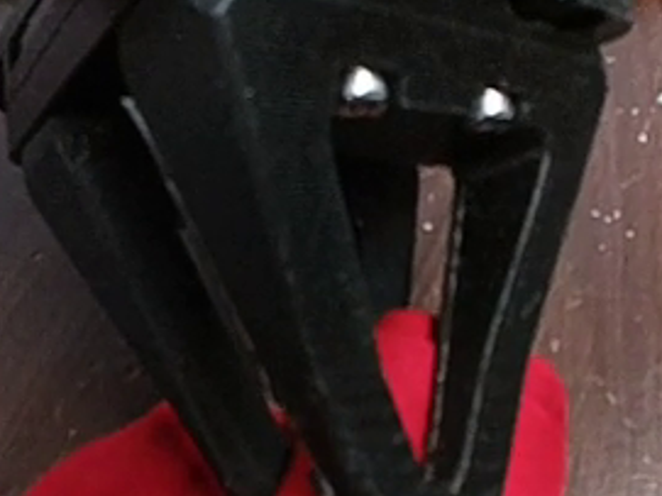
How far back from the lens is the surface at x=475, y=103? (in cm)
9.9 cm, roughly.
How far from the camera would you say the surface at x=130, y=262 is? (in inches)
4.4 in or so.
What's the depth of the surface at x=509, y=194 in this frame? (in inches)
I'd say 4.3 in.
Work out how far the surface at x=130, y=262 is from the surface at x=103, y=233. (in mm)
Around 6 mm, point to point.
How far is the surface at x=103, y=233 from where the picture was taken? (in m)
It's 0.112 m away.
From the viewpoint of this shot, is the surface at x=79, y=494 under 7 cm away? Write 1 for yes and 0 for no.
0
